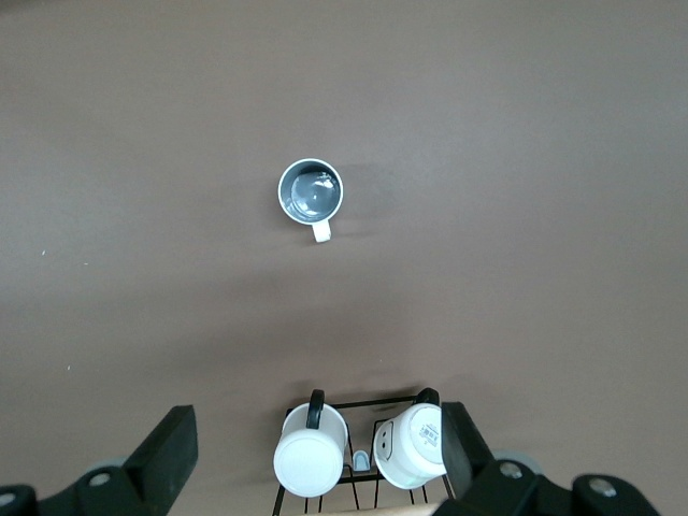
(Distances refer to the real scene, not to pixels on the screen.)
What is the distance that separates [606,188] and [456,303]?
11.00 inches

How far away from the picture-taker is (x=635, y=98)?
59.7 centimetres

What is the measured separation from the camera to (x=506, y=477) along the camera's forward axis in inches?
3.98

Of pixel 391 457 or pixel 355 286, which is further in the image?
pixel 355 286

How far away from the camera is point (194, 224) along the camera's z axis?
2.050ft

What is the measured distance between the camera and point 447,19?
587mm

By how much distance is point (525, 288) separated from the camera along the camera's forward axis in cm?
63.0

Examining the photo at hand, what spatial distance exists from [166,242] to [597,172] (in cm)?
65.2

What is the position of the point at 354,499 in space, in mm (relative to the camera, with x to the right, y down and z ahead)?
(12, 385, 664)

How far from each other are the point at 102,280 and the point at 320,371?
0.36 metres

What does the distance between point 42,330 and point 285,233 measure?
1.357 feet

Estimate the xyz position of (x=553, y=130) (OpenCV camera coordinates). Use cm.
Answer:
(30.1, -18.9, 60.3)

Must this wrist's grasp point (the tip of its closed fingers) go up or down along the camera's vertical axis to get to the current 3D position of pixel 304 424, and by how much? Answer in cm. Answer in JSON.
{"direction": "down", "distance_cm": 16.2}

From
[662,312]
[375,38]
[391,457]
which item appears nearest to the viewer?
[391,457]

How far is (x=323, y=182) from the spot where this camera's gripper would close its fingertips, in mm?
468

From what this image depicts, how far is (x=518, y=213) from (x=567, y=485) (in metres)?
0.45

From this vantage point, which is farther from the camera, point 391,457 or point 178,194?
point 178,194

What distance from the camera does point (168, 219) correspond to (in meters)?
0.62

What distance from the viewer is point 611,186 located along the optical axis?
24.06 inches

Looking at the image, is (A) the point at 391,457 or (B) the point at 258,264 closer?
(A) the point at 391,457

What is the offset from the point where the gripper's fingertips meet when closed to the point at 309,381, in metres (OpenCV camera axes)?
(-0.048, 0.130, 0.487)

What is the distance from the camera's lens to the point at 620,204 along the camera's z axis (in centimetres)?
61.4

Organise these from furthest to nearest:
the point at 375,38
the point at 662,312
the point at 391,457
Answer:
the point at 662,312 > the point at 375,38 > the point at 391,457

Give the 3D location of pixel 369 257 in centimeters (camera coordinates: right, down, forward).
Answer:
(3.4, -0.3, 62.8)

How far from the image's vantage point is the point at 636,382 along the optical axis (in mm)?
645

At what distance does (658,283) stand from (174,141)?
0.76m

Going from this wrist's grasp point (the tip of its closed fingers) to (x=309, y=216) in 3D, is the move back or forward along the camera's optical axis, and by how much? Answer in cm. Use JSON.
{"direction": "forward", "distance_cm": 43.4}
